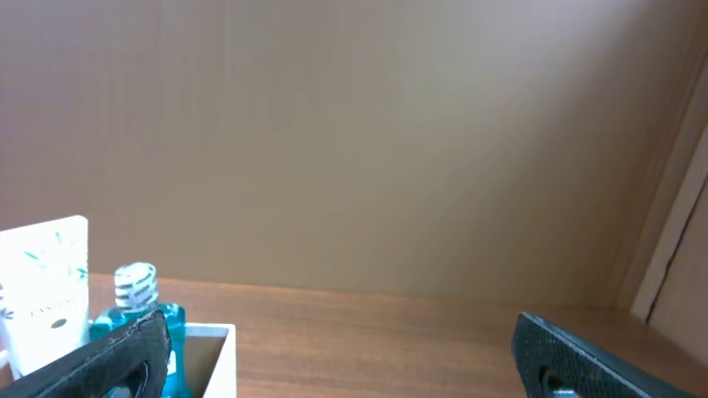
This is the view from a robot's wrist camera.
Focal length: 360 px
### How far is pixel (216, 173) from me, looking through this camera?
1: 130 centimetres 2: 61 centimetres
2

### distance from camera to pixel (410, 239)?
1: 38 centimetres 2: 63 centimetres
2

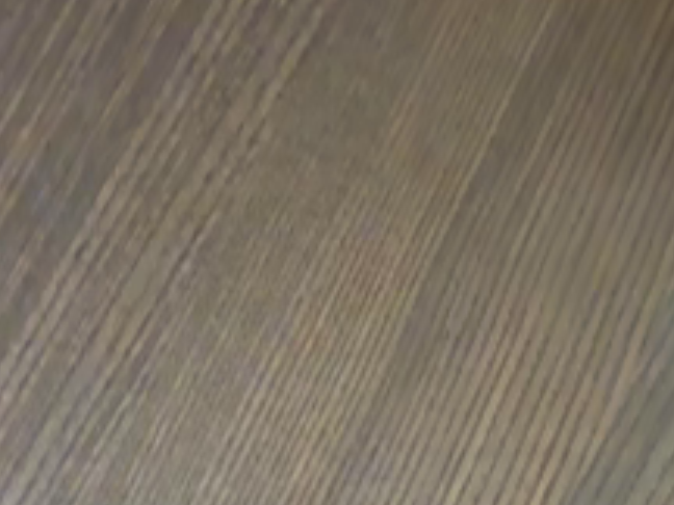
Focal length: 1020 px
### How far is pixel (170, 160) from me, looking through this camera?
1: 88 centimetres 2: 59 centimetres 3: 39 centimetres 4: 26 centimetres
4

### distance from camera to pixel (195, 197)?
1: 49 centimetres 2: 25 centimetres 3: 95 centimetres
2

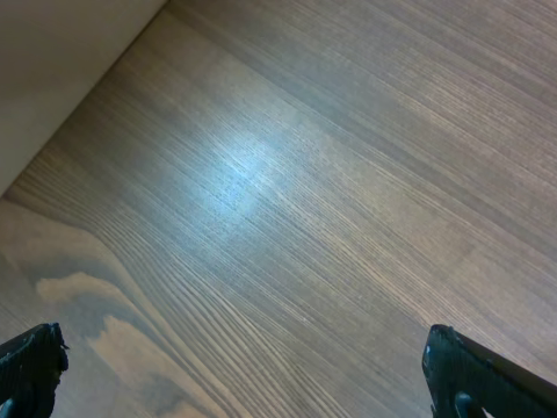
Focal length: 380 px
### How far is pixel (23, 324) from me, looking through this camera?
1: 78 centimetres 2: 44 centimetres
2

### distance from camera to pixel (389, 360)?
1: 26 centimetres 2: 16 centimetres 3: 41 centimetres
3

